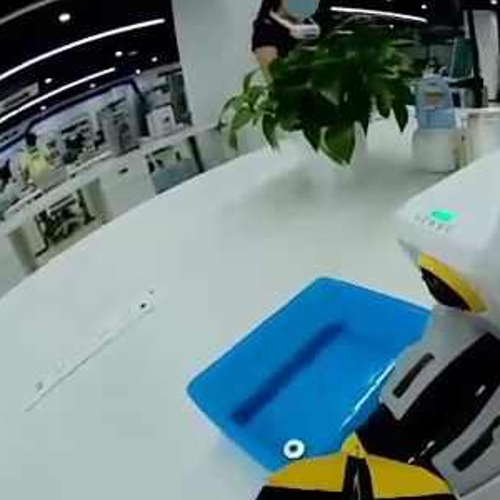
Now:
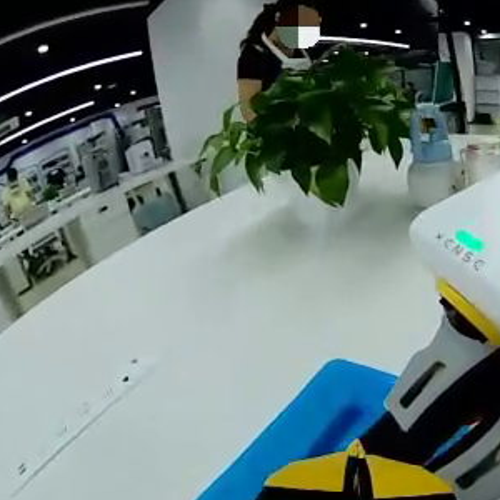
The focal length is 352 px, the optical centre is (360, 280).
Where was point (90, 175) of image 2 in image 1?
[111, 139]
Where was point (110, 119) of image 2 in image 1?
[131, 85]
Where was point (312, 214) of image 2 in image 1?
[321, 171]
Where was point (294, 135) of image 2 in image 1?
[306, 98]
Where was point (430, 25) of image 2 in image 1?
[452, 2]
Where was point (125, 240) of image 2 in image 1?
[143, 199]
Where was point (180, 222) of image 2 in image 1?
[197, 180]
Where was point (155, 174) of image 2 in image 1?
[176, 138]
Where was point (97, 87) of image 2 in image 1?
[118, 54]
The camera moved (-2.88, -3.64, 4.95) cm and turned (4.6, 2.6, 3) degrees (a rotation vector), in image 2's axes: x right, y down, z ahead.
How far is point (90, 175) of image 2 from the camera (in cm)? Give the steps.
Match in image 1: (111, 139)
Lens distortion: too large to triangulate
Estimated depth ~ 229.1 cm
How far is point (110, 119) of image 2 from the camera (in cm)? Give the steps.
Match in image 1: (131, 85)
Lens distortion: too large to triangulate
Estimated depth ~ 352.9 cm
